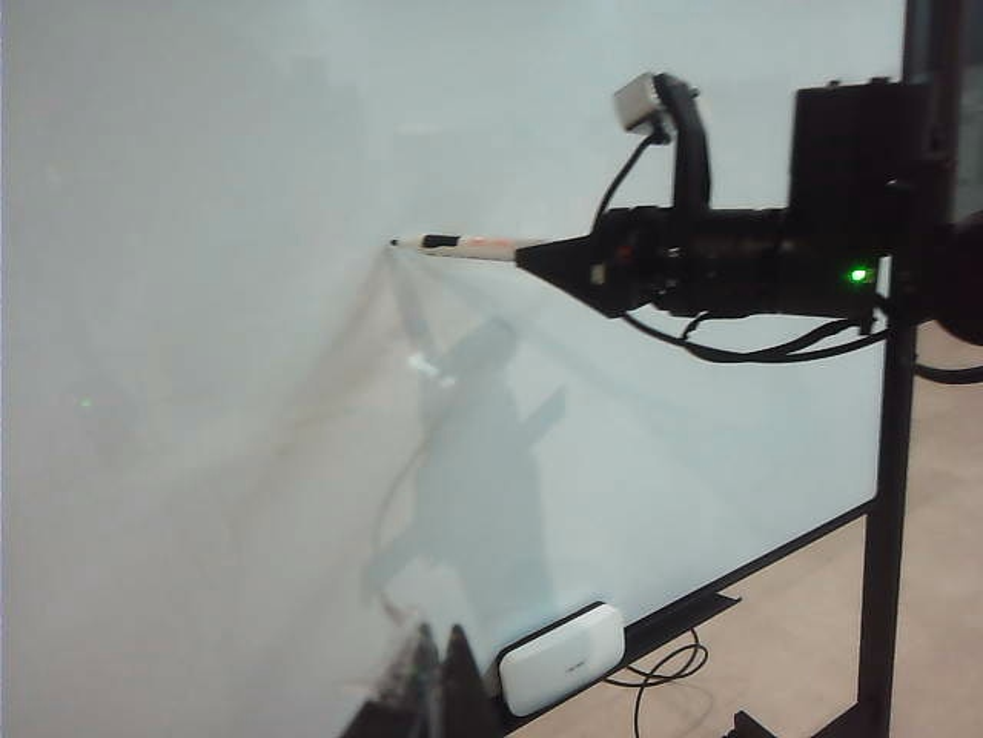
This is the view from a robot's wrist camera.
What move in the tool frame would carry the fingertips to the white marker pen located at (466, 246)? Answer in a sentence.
Measured from the fingertips in the gripper's own frame, the white marker pen located at (466, 246) lies 2.0 cm left, 7.2 cm down and 37.8 cm forward.
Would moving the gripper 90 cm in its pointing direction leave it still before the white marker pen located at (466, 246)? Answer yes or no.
No
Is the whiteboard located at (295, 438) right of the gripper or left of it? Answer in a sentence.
Measured against the claw, the whiteboard located at (295, 438) lies left.
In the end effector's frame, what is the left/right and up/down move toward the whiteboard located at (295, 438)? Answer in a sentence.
In the gripper frame, pointing the fingers straight at the whiteboard located at (295, 438) calls for a shift of 14.4 cm left and 20.5 cm down.
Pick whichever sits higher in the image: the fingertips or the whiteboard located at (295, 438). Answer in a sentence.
In the image, the whiteboard located at (295, 438) appears higher than the fingertips.
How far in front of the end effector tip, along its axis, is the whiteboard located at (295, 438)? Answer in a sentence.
The approach-axis offset between the TCP and the whiteboard located at (295, 438) is 34.6 cm.
